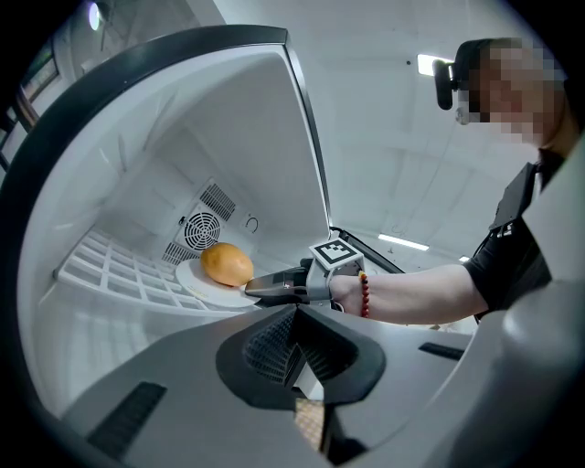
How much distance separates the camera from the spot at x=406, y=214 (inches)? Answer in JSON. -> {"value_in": 89.3}
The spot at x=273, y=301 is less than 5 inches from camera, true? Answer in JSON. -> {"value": false}
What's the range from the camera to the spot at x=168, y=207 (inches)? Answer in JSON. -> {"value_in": 7.6}
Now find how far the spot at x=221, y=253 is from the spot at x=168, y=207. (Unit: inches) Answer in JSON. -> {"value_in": 5.3}
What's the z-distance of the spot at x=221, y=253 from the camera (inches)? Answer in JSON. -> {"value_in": 8.1}
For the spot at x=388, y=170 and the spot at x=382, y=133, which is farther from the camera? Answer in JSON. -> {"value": "spot at x=388, y=170"}
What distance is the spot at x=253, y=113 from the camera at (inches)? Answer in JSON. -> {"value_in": 5.4}
